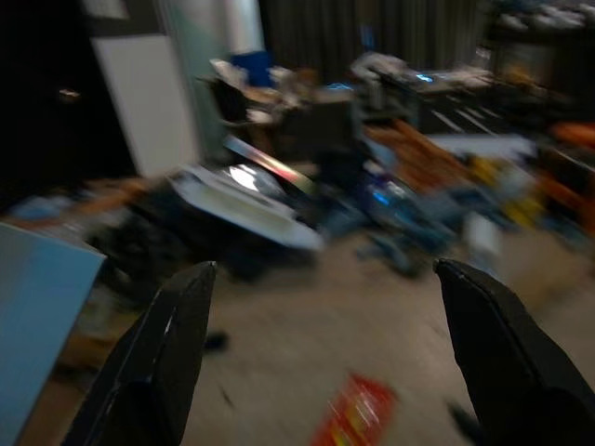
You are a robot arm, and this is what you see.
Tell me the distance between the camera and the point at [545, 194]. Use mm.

Around 449 mm

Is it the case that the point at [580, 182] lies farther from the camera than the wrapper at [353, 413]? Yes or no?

Yes

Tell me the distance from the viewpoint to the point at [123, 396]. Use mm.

Around 64 mm

